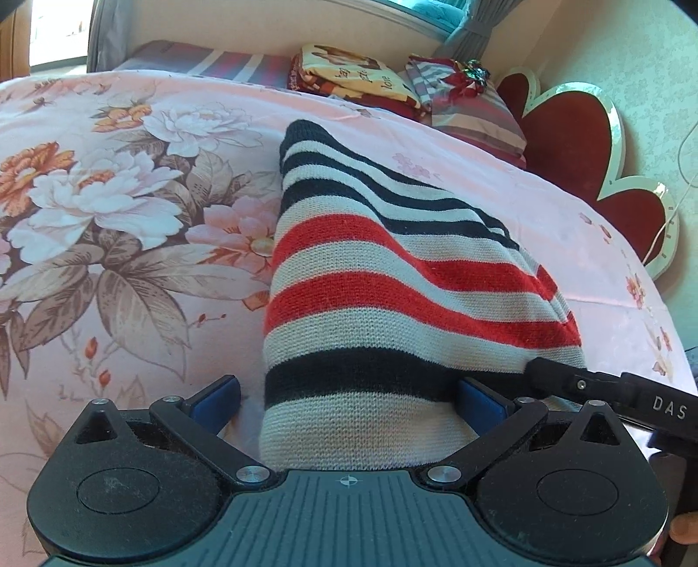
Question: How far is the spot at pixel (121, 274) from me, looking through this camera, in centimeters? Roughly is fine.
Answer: Estimated at 15 centimeters.

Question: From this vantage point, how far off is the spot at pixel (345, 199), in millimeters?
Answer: About 159 millimeters.

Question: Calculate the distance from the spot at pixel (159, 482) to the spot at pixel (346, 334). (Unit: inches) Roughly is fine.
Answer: I get 3 inches.

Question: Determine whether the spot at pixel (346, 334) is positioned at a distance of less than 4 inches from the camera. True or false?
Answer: false

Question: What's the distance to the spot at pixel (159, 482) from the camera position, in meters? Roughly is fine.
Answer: I'd say 0.05 meters.

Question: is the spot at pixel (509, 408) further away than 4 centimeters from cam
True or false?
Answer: true

